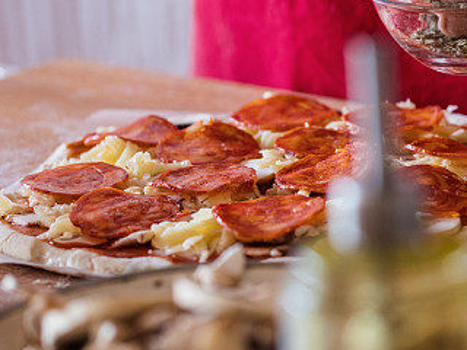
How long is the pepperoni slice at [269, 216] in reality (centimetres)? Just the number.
5.0
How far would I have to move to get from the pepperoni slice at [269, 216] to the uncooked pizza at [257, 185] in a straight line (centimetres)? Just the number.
7.0
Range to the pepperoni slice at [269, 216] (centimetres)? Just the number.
95.1
